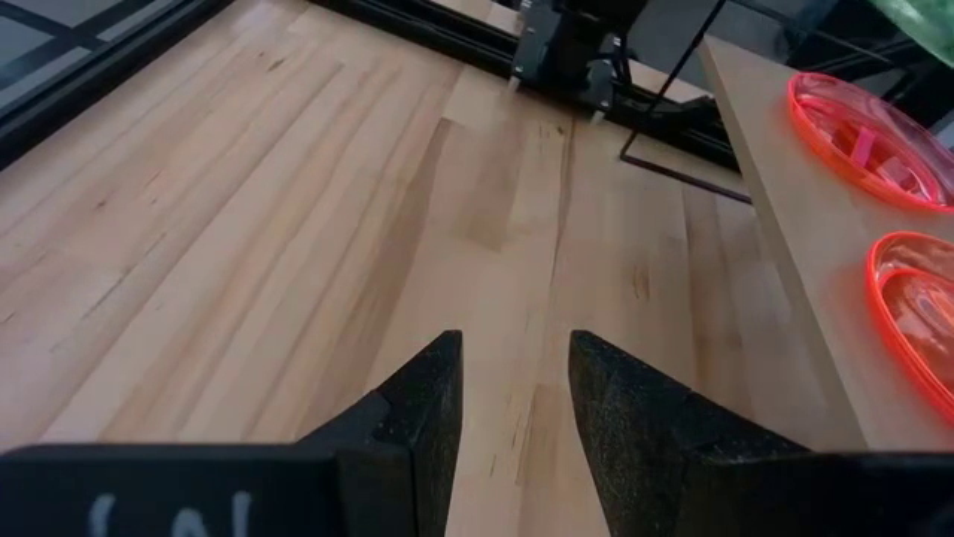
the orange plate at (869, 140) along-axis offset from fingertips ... 298 millimeters.
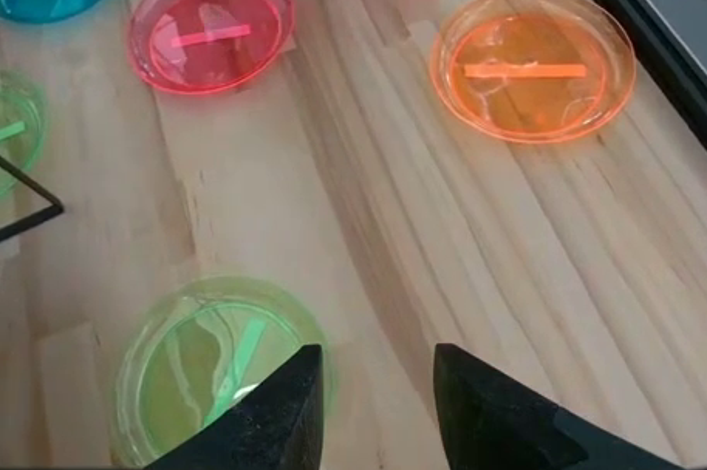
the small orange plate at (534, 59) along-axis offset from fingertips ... 360 millimeters.
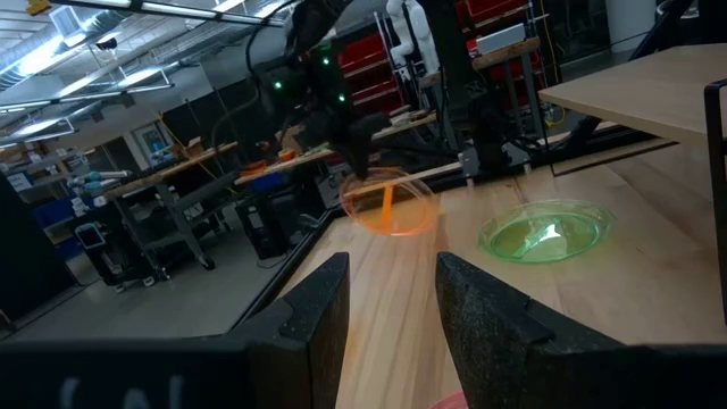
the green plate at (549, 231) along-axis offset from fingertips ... 344 millimeters.
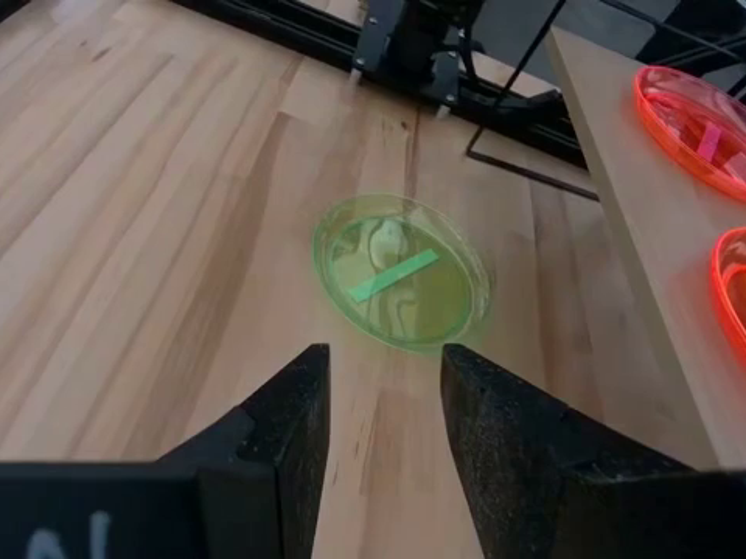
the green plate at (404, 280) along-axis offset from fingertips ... 294 millimeters.
